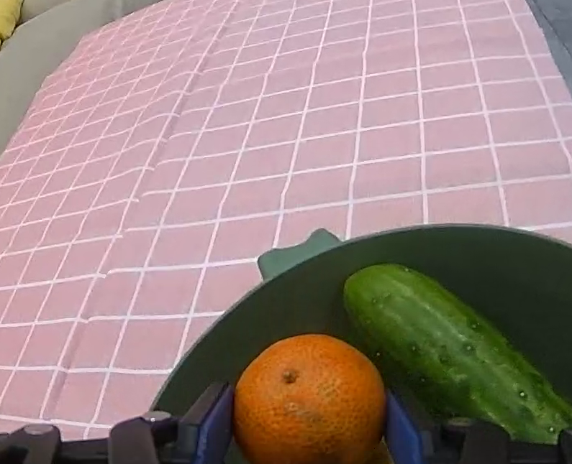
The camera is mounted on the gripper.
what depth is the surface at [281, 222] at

about 0.350 meters

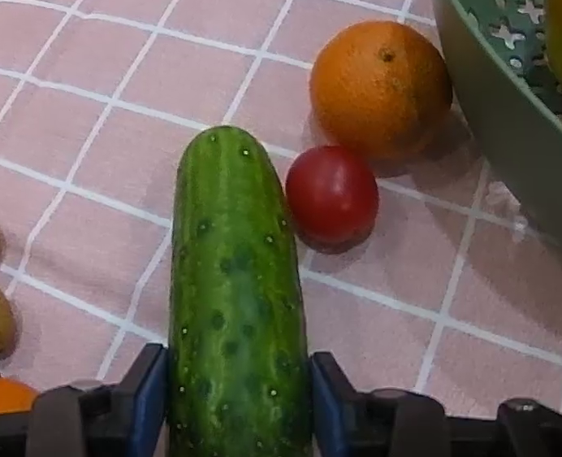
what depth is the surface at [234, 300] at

about 0.135 meters

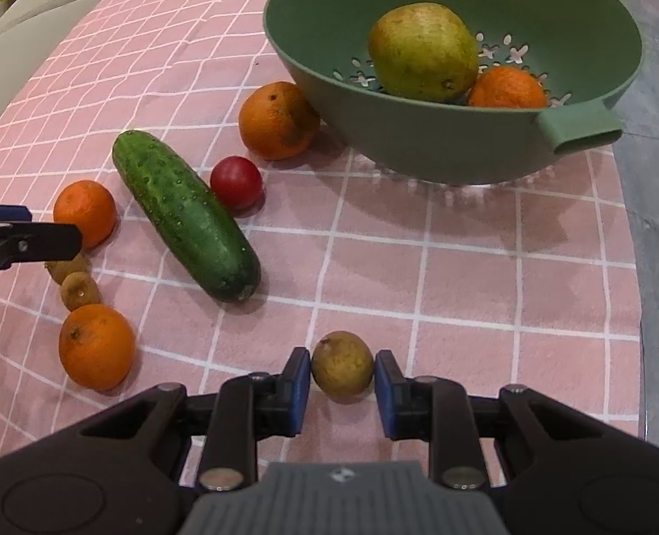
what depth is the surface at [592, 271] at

about 0.176 meters

